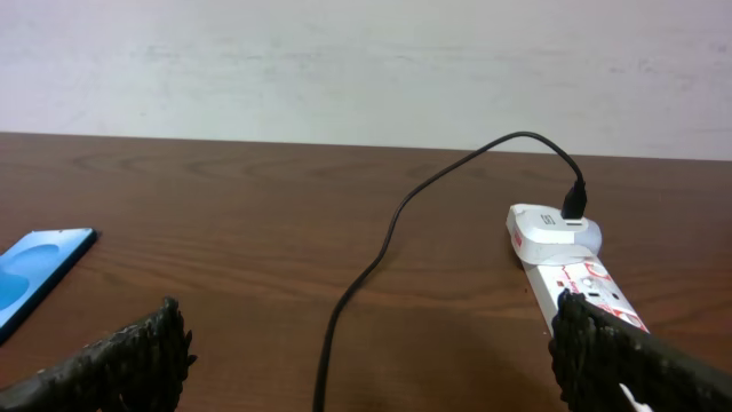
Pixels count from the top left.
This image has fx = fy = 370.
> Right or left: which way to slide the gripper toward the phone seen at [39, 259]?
Left, no doubt.
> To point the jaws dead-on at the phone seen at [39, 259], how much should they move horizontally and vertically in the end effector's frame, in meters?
Move 0.327 meters to the left and 0.132 meters down.
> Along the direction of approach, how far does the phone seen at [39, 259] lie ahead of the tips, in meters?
Estimated 0.239 meters.
